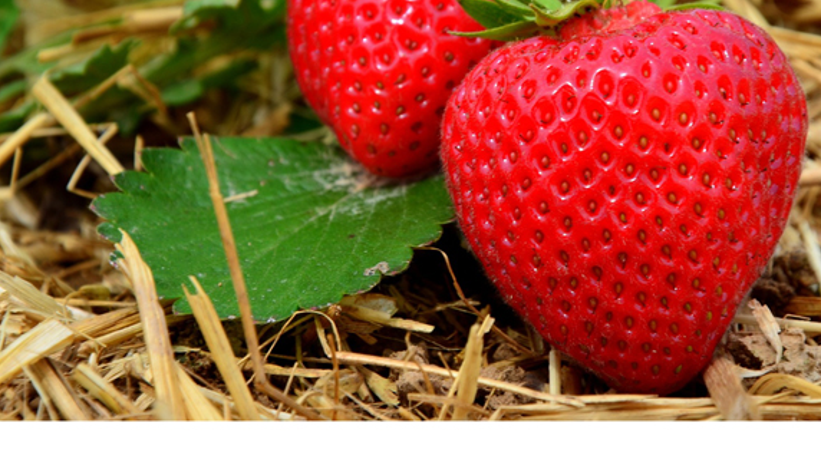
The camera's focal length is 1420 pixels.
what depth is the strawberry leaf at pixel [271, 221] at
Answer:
approximately 0.151 m
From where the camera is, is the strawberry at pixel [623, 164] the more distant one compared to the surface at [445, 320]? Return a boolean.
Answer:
false
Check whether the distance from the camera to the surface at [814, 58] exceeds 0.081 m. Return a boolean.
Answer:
true
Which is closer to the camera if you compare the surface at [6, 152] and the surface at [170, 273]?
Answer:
the surface at [170, 273]
